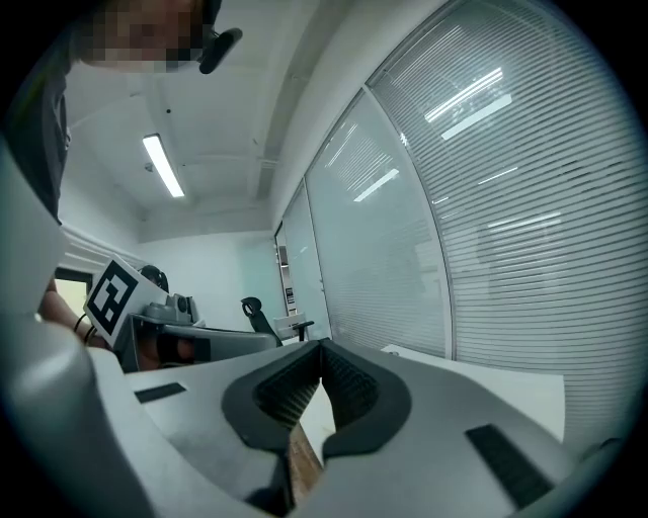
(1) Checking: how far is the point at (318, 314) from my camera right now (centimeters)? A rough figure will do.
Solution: around 157 centimeters
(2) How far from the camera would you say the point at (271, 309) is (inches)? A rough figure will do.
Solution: around 114 inches
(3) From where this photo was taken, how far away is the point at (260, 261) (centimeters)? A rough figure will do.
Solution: around 300 centimeters
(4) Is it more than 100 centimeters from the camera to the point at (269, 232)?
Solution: yes
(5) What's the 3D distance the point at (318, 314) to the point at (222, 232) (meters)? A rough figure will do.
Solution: around 2.61 meters
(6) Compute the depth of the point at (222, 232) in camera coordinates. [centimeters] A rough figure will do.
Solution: around 277 centimeters
